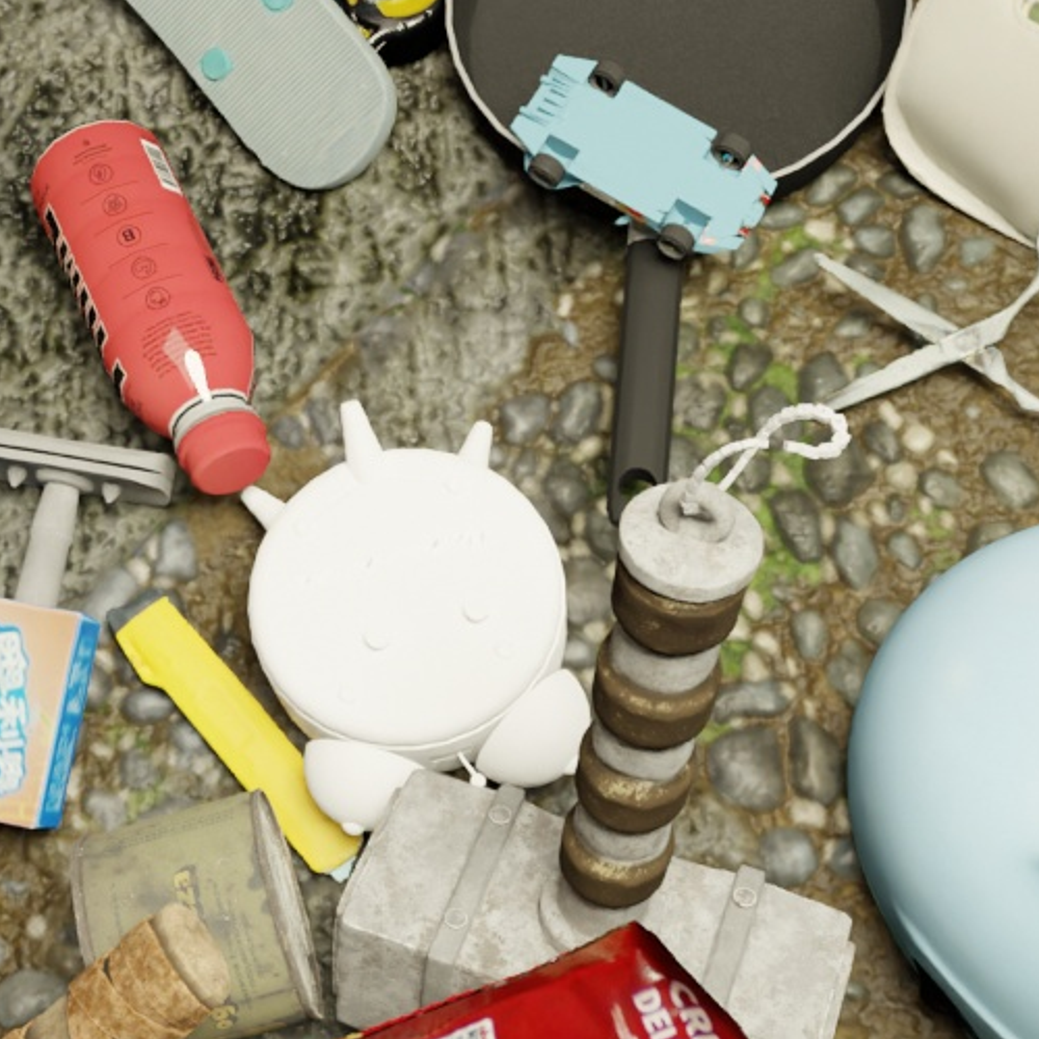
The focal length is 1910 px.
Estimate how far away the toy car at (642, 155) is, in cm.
79.4
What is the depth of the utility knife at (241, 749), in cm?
78.1
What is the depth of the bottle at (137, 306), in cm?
81.3
